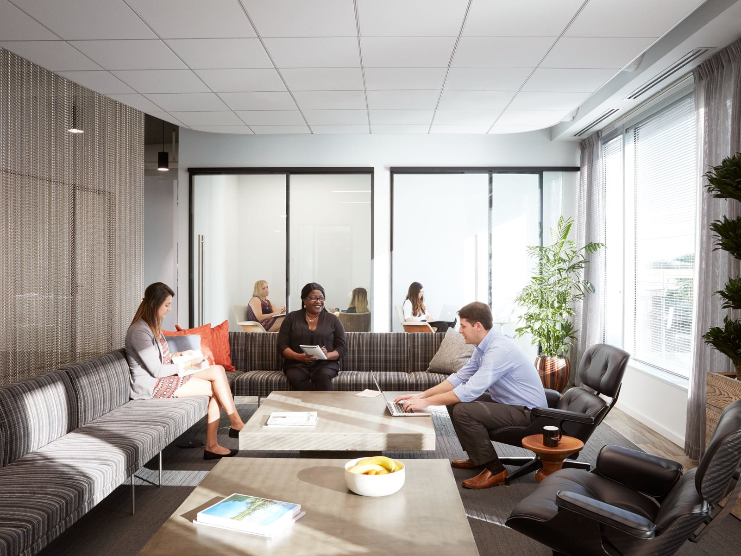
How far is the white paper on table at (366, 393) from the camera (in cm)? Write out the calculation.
Edges: (357, 392), (380, 394)
True size ~ 16.0 cm
Size in the image = sqrt((380 - 357)**2 + (394 - 392)**2) = 23 px
Focal length ~ 560 px
Depth = focal length * true size / size in the image = 560 * 16.0 / 23 = 389.6 cm
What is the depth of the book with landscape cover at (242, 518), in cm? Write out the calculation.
Edges: (193, 522), (304, 513)
True size ~ 36.7 cm
Size in the image = sqrt((304 - 193)**2 + (522 - 513)**2) = 111 px
Depth = focal length * true size / size in the image = 560 * 36.7 / 111 = 185.2 cm
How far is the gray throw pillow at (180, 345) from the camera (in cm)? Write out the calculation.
Edges: (165, 340), (200, 339)
True size ~ 28.6 cm
Size in the image = sqrt((200 - 165)**2 + (340 - 339)**2) = 35 px
Depth = focal length * true size / size in the image = 560 * 28.6 / 35 = 457.6 cm
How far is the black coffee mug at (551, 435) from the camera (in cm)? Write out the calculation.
Edges: (551, 425), (551, 447)
True size ~ 11.7 cm
Size in the image = 447 - 425 = 22 px
Depth = focal length * true size / size in the image = 560 * 11.7 / 22 = 297.8 cm
